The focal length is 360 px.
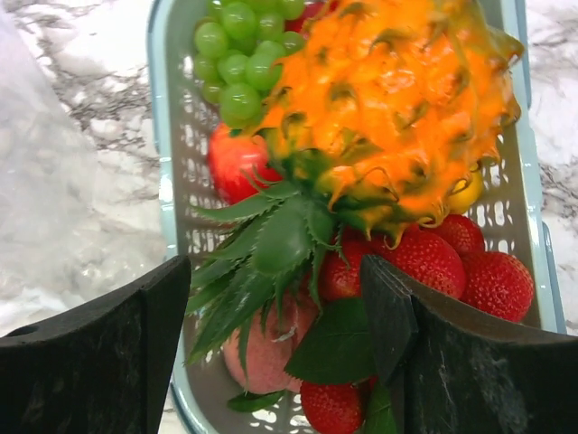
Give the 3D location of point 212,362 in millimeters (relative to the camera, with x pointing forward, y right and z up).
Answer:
(210, -46, -85)

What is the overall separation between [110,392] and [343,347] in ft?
0.32

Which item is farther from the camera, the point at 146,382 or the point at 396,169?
the point at 396,169

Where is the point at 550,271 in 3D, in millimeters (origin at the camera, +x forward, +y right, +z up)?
(172, 127, -26)

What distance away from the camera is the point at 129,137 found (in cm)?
37.8

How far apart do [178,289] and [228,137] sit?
0.11 m

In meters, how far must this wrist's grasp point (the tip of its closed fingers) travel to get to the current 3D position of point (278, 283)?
0.01

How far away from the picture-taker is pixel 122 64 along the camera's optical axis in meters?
0.38

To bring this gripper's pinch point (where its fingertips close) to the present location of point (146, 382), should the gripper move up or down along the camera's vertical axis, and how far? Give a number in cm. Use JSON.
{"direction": "down", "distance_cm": 2.9}

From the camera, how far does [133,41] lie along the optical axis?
383mm

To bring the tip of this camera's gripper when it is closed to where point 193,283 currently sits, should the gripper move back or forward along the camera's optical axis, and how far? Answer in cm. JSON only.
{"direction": "forward", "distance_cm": 2.0}

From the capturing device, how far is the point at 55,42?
393mm

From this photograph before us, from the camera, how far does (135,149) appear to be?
0.38 metres

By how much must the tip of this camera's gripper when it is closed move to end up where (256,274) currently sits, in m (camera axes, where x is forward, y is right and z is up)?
(0.003, -0.008, -0.005)

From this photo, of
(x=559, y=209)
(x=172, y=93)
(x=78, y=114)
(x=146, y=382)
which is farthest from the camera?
(x=78, y=114)

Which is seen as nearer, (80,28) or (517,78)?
(517,78)

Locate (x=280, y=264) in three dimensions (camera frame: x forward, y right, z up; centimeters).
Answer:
(15.0, -0.4, -1.9)

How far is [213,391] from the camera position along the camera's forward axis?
0.20m

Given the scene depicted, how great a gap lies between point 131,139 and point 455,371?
0.39 meters

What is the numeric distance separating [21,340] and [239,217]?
10.0 centimetres

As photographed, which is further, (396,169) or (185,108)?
(185,108)

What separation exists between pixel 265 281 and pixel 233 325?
0.02 meters

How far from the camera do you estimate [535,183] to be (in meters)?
0.17

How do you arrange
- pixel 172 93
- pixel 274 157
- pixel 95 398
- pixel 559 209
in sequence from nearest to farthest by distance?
pixel 95 398
pixel 274 157
pixel 172 93
pixel 559 209

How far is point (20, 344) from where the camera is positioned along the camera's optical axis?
6.1 centimetres

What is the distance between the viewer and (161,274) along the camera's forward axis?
11.8 cm

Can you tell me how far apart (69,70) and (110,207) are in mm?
162
